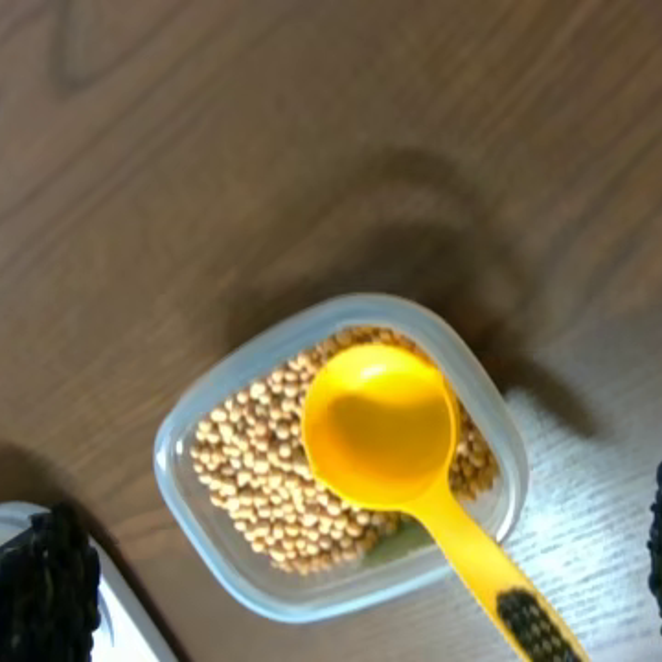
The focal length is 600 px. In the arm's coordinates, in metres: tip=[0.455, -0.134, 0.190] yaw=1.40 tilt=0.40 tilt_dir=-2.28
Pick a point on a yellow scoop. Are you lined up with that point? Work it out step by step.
Yellow scoop: pixel (379, 405)
Spot straight below the gripper: (501, 313)
Gap right in the image ≈ -0.042 m
Gap up in the image ≈ -0.033 m
Image right, in the arm's axes = (cos(yaw), sin(yaw)) = (cos(1.40), sin(1.40)) = (0.170, 0.985)
Image up, in the arm's axes = (-sin(yaw), cos(yaw)) = (-0.985, 0.170)
Move = gap right × image right + gap up × image up = -0.042 × (0.170, 0.985) + (-0.033) × (-0.985, 0.170) = (0.025, -0.047) m
New position = tip + move = (0.455, -0.134) + (0.025, -0.047) = (0.480, -0.181) m
Length of the move = √(0.025² + (-0.047)²) = 0.053 m
Lined up (within 0.02 m)? 0.053 ≥ 0.02, so no
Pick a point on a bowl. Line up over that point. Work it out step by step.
Bowl: pixel (293, 598)
Spot straight below the gripper: (501, 313)
Gap right in the image ≈ -0.079 m
Gap up in the image ≈ -0.129 m
Image right, in the arm's axes = (cos(yaw), sin(yaw)) = (cos(1.40), sin(1.40)) = (0.170, 0.985)
Image up, in the arm's axes = (-sin(yaw), cos(yaw)) = (-0.985, 0.170)
Move = gap right × image right + gap up × image up = -0.079 × (0.170, 0.985) + (-0.129) × (-0.985, 0.170) = (0.114, -0.100) m
New position = tip + move = (0.455, -0.134) + (0.114, -0.100) = (0.569, -0.234) m
Length of the move = √(0.114² + (-0.100)²) = 0.152 m
Lined up to begin with (within 0.02 m)? 0.152 ≥ 0.02, so no
